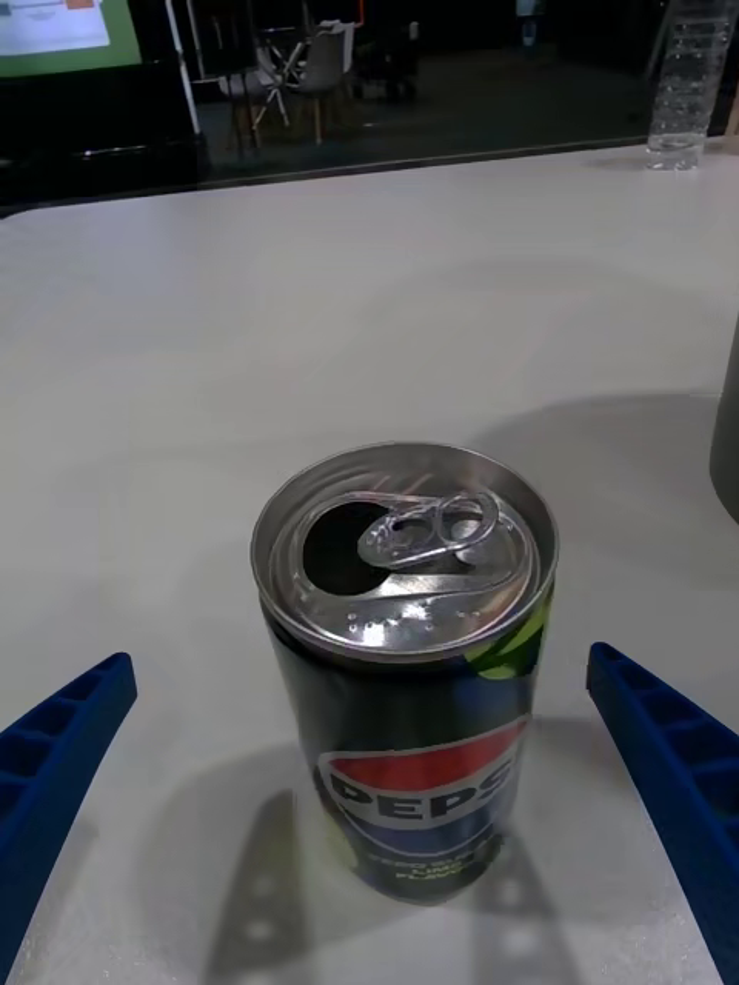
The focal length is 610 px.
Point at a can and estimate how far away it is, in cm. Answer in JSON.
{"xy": [405, 662], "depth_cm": 8.7}
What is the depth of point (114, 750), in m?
0.19
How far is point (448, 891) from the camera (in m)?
0.15
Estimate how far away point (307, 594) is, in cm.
9.7
